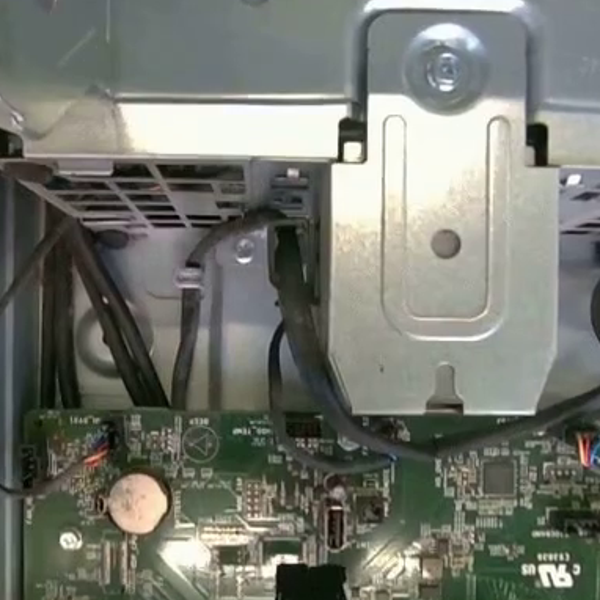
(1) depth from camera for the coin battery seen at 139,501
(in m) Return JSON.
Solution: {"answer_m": 0.206}
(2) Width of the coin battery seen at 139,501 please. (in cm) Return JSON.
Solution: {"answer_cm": 2.0}
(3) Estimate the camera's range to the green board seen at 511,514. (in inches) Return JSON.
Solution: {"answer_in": 8.4}
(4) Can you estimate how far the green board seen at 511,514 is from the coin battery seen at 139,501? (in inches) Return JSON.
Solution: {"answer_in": 5.0}
